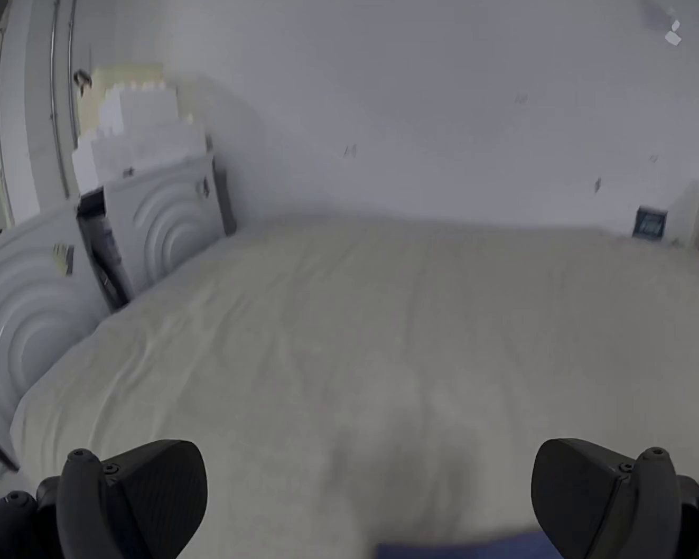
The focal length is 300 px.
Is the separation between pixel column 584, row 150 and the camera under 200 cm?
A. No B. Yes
B. Yes

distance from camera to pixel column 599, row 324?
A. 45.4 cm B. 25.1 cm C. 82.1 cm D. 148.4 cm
A. 45.4 cm

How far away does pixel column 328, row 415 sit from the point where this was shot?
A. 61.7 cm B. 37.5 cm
B. 37.5 cm

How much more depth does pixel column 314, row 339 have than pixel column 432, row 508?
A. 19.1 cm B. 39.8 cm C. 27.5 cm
C. 27.5 cm

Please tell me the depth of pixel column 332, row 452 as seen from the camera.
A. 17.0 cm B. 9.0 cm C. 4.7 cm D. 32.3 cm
D. 32.3 cm

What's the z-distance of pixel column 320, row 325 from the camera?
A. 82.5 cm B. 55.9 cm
B. 55.9 cm

